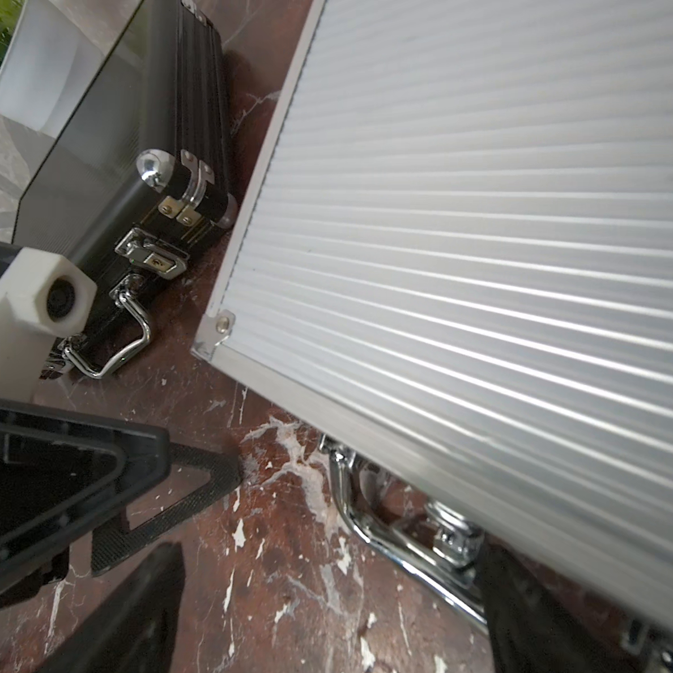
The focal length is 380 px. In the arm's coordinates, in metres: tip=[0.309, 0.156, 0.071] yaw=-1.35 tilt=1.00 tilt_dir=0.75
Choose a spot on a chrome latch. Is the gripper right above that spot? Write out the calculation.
Chrome latch: at (143, 248)
Where the gripper would land: (429, 539)
Error right in the image ≈ -0.161 m
Error up in the image ≈ 0.151 m
Image right, in the arm's axes = (cos(yaw), sin(yaw)) = (cos(-1.35), sin(-1.35)) = (0.219, -0.976)
Image up, in the arm's axes = (-sin(yaw), cos(yaw)) = (0.976, 0.219)
Move = error right · image right + error up · image up = -0.161 · (0.219, -0.976) + 0.151 · (0.976, 0.219) = (0.112, 0.190) m
New position = tip + move = (0.309, 0.156) + (0.112, 0.190) = (0.421, 0.346) m
Length of the move = √(0.112² + 0.190²) = 0.221 m
Lined up (within 0.02 m)? 0.221 ≥ 0.02, so no
